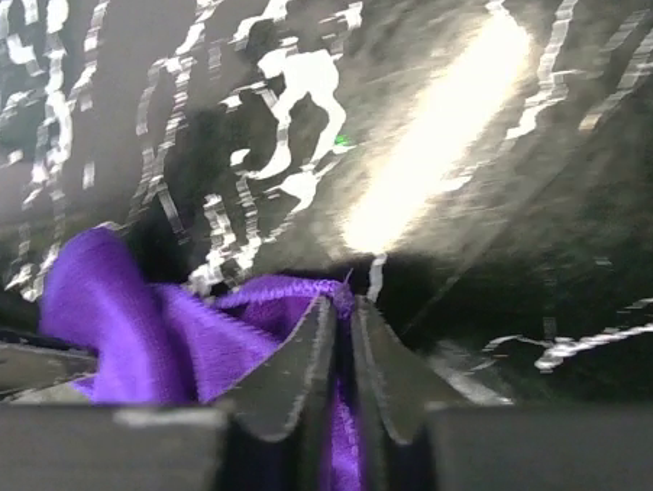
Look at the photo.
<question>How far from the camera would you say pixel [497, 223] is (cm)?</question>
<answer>About 12.6 cm.</answer>
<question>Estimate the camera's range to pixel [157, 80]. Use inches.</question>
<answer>About 7.3 in.</answer>
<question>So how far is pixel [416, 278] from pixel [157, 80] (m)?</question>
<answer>About 0.109 m.</answer>
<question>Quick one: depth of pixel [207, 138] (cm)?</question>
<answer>About 17.7 cm.</answer>
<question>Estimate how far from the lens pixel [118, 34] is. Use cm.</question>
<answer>About 19.3 cm.</answer>
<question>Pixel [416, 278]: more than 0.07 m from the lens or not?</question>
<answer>Yes.</answer>
